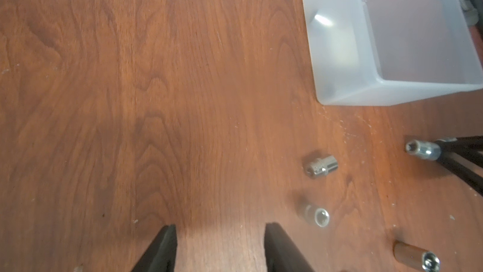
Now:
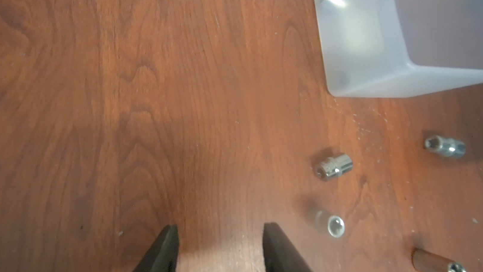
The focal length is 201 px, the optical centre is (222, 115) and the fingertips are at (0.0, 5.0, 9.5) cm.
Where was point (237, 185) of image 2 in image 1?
[237, 181]
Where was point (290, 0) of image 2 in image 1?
[283, 20]
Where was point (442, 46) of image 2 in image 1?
[413, 63]
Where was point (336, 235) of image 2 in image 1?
[322, 225]
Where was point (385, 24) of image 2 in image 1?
[361, 45]
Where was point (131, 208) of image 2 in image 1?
[145, 200]
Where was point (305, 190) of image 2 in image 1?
[296, 187]
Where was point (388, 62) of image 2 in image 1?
[362, 77]
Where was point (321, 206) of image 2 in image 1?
[310, 201]
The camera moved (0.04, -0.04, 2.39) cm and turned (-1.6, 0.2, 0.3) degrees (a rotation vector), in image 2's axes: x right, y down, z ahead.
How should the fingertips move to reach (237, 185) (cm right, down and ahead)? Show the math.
In image 1: (237, 181)
Lens distortion: small
Corrected for the turn = (237, 181) rotated by (1.6, -0.2, -0.3) degrees = (236, 175)
Disparity in y = 175 − 185 = -10 px
Pixels from centre = 175 − 115 = 60 px
Depth = (focal length × move down − pixels from centre × move ahead) / disparity = (201 × (-0.04) − 60 × 2.39) / (-10) = (-8.04 − 143.4) / (-10) = -151.44 / (-10) = 15.1 cm
Right of the camera ≈ 1.1 cm
Down from the camera ≈ 4.9 cm
Offset = (right, down, depth) − fingertips = (1.1, 4.9, 15.1) − (0.0, 5.0, 9.5) = (1.1, -0.1, 5.6) cm
Between the fingers? no
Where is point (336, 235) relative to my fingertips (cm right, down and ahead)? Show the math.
In image 1: (322, 225)
Lens distortion: small
Corrected for the turn = (322, 225) rotated by (1.6, -0.2, -0.3) degrees = (320, 217)
Disparity in y = 217 − 235 = -18 px
Pixels from centre = 217 − 115 = 102 px
Depth = (focal length × move down − pixels from centre × move ahead) / disparity = (201 × (-0.04) − 102 × 2.39) / (-18) = (-8.04 − 243.78) / (-18) = -251.82 / (-18) = 14.0 cm
Right of the camera ≈ 7.9 cm
Down from the camera ≈ 7.8 cm
Offset = (right, down, depth) − fingertips = (7.9, 7.8, 14.0) − (0.0, 5.0, 9.5) = (7.9, 2.8, 4.5) cm
Between the fingers? no
